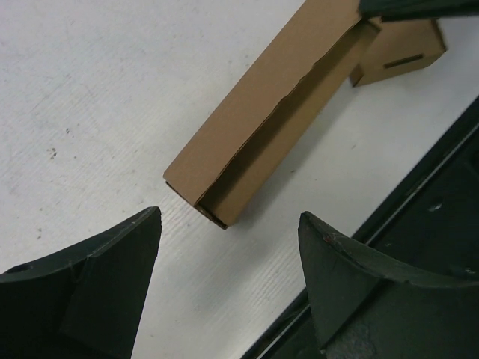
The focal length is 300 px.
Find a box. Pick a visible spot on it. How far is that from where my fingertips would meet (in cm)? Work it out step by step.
Where the fingertips would meet: pixel (228, 216), depth ≈ 14.9 cm
Box: pixel (230, 157), depth ≈ 16.1 cm
Ahead = object depth - fingertip depth = 16.1 - 14.9 = 1.2 cm
Right of the fingertips ≈ 0.1 cm
Down from the fingertips ≈ -3.1 cm
Total distance = sqrt(ahead^2 + right^2 + down^2) = sqrt(1.2^2 + 0.1^2 + (-3.1)^2) = 3.3 cm
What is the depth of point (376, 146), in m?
0.290
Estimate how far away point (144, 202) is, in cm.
28.2
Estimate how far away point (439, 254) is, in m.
0.276
